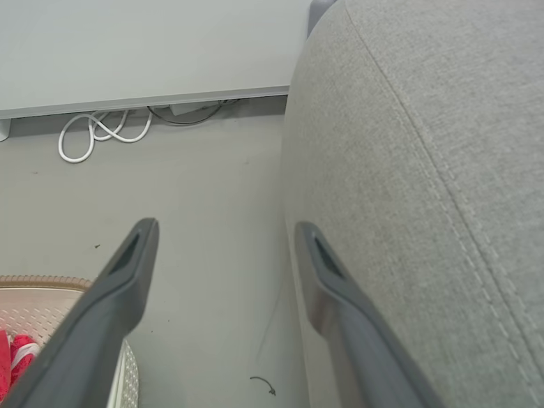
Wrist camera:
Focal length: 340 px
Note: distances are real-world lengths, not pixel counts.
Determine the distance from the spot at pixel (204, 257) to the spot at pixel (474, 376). ~42.9 centimetres
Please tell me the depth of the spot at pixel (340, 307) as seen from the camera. ~7.5 centimetres
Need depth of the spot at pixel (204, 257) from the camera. ~51.4 centimetres
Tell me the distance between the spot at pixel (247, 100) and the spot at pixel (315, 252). ~75.2 centimetres
